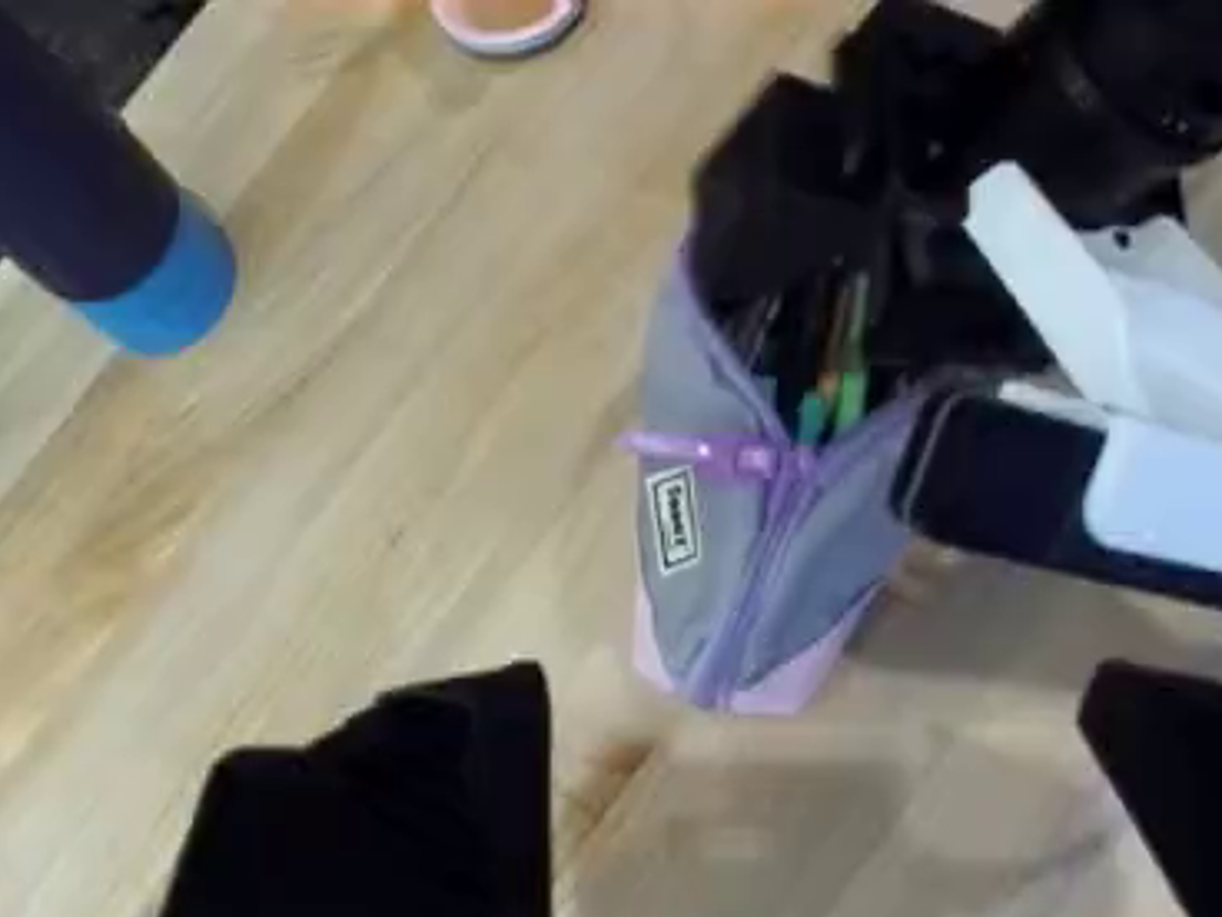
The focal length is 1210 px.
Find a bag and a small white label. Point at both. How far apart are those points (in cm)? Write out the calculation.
Bag: at (768, 526), depth ≈ 41.2 cm
Small white label: at (672, 493), depth ≈ 45.1 cm
Difference in the image plane ≈ 3.2 cm
Depth difference = 45.1 − 41.2 = 3.9 cm
Distance = √(difference in the image plane² + depth difference²) = √(3.2² + 3.9²) = 5.0 cm
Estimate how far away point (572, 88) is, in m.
0.559
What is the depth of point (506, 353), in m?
0.538
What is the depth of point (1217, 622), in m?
0.457
